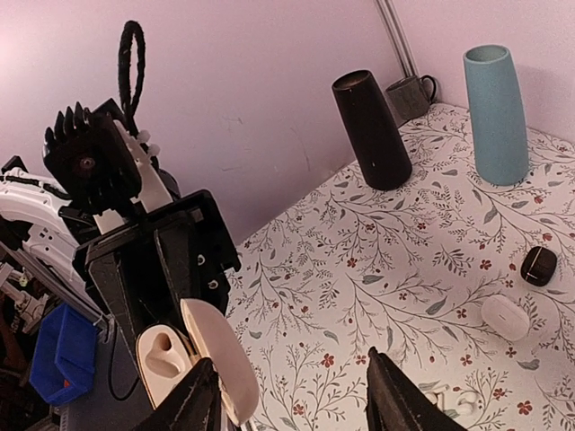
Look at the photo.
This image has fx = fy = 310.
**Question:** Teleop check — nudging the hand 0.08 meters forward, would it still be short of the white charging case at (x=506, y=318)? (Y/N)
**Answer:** Y

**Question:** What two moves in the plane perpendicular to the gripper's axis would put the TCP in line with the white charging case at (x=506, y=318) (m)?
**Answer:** Aligning the claw with the white charging case at (x=506, y=318) in the end effector's frame takes 0.244 meters right and 0.135 meters down.

